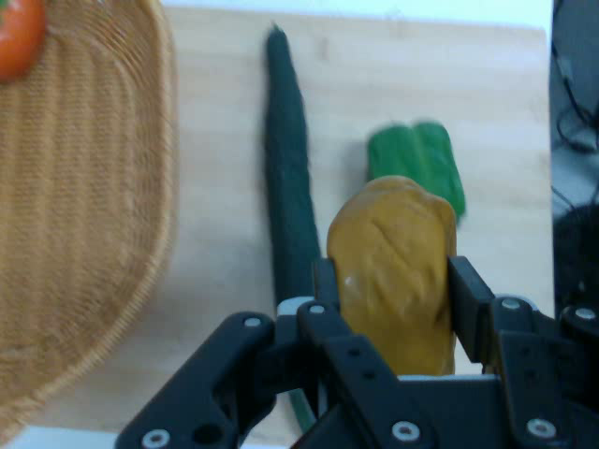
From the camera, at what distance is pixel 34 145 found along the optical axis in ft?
1.47

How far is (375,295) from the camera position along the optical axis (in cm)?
18.5

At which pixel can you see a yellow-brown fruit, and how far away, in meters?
(398, 267), 0.187 meters

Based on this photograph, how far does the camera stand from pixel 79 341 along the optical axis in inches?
15.58

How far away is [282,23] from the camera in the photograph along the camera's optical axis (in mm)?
488

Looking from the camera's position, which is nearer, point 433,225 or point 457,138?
point 433,225

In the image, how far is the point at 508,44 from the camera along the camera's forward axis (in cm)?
48.0

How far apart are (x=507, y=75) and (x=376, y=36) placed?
11.3cm

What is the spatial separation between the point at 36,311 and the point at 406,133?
29.5cm

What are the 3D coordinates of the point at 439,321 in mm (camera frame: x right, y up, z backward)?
(45, -32, -185)

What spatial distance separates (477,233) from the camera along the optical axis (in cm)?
43.5

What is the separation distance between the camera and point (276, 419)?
0.40 m

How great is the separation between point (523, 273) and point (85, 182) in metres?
0.34

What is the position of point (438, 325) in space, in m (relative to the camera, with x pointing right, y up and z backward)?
(0.045, -0.033, -0.185)

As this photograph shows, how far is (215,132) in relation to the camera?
45.9 centimetres

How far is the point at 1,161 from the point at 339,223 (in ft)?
1.13

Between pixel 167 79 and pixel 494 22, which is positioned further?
pixel 494 22

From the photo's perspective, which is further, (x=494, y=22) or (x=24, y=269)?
(x=494, y=22)
